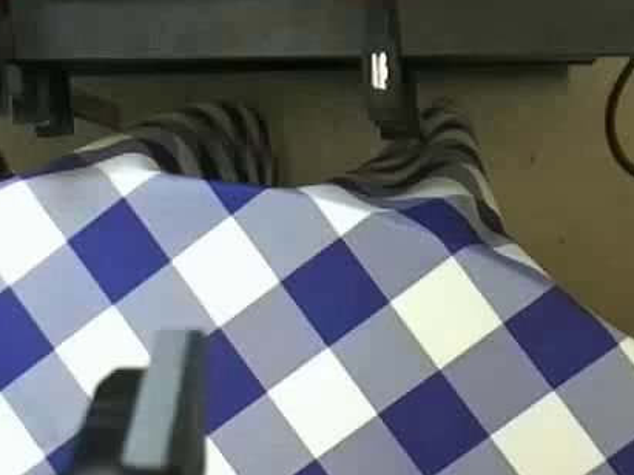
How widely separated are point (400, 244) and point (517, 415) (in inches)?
4.19

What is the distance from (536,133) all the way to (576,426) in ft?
2.583

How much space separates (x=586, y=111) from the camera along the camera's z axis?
1.318 metres

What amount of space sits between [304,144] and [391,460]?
28.89 inches

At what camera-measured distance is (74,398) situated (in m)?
0.614

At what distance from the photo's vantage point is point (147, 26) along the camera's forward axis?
590mm

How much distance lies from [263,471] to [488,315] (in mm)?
146

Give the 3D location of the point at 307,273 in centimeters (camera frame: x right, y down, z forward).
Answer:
(-0.5, 1.9, 59.6)

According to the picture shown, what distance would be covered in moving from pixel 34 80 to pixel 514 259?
27.9 centimetres

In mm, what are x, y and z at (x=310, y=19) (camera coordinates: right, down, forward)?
(-3, -112, 581)

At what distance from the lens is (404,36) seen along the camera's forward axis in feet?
1.891

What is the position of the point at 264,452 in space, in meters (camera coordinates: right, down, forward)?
(-0.028, 0.115, 0.603)

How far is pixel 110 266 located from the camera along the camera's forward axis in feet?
1.994

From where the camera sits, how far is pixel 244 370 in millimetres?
602

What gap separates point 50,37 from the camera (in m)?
0.595

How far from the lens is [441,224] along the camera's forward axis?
0.597 m

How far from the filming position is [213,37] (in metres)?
0.587
